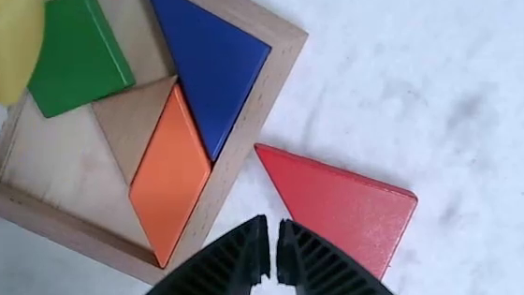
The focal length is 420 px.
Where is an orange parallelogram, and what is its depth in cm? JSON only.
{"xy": [171, 177], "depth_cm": 16.4}
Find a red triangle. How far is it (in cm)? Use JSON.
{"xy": [348, 206], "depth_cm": 17.3}
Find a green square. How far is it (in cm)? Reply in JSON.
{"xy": [76, 50], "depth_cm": 15.1}
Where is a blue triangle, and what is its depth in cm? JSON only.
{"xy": [208, 50], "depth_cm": 15.2}
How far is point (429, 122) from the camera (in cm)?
17.1
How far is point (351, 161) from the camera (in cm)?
17.5
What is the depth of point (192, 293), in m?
0.098
